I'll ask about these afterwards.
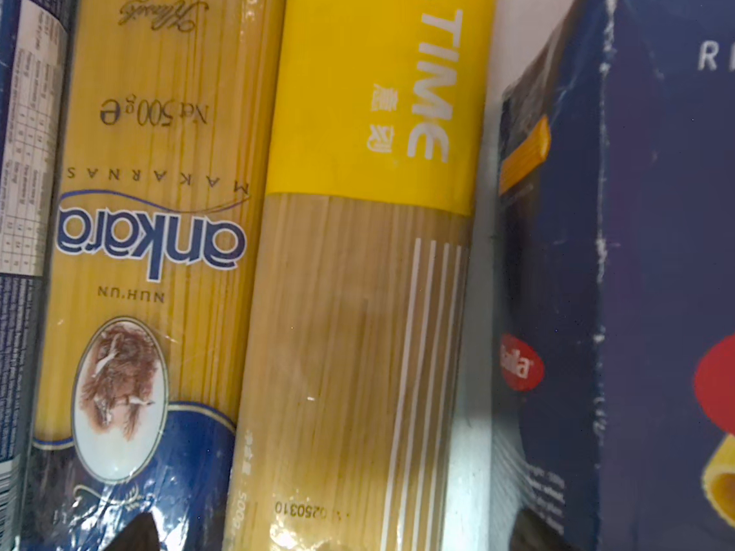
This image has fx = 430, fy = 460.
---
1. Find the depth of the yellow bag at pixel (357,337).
About 15.3 cm.
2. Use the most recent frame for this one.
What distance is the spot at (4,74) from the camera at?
About 15.0 cm.
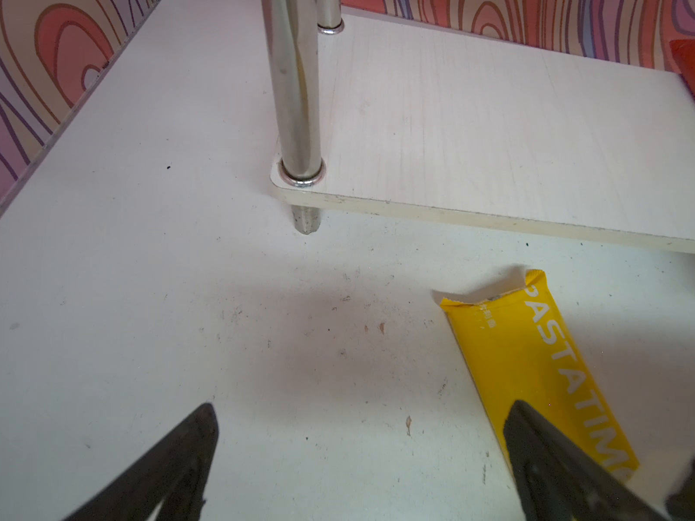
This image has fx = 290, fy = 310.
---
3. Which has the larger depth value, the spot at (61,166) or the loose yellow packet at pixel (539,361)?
The spot at (61,166).
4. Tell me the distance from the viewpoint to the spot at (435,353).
About 21.9 cm.
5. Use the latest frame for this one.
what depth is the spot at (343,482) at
About 18.3 cm.
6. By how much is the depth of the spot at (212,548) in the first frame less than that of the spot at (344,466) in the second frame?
3.1 cm.
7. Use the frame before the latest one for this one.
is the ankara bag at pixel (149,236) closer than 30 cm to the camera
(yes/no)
Yes.
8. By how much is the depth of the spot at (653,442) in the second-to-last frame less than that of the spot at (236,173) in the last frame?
16.2 cm.
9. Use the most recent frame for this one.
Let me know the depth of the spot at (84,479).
About 17.8 cm.
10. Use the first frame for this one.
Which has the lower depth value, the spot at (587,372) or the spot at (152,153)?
The spot at (587,372).
